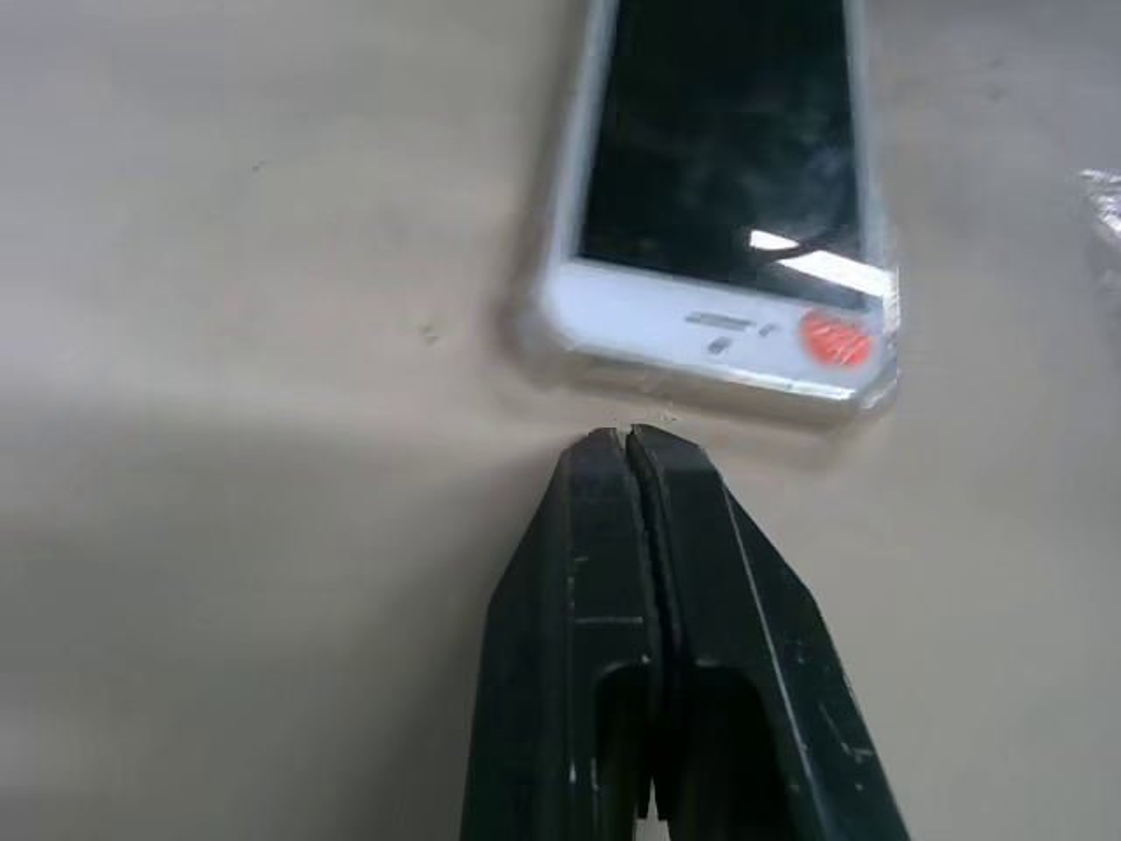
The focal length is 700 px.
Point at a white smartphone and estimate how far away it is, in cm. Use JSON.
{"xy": [719, 254], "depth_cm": 11.6}
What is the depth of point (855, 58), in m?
0.14
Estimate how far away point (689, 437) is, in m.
0.11
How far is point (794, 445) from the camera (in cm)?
10.8
